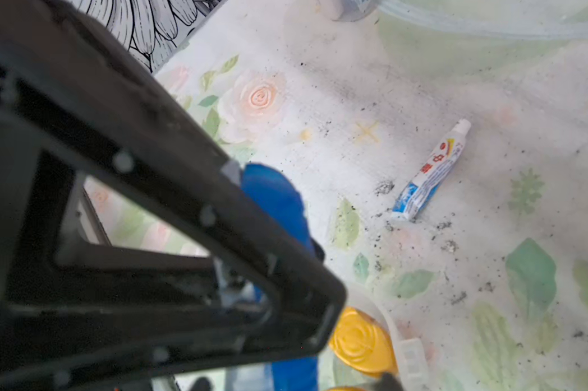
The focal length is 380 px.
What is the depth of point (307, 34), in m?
0.441
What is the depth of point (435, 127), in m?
0.333
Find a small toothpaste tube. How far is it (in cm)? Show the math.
Position in the image: (445, 154)
Edges: (399, 217), (470, 123)
Size in the image = √((470 - 399)² + (217 - 123)²) = 118 px
True size ≈ 9.5 cm
Distance from the camera = focal length · true size / size in the image = 380 · 9.5 / 118 = 30.6 cm
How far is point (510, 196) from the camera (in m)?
0.287
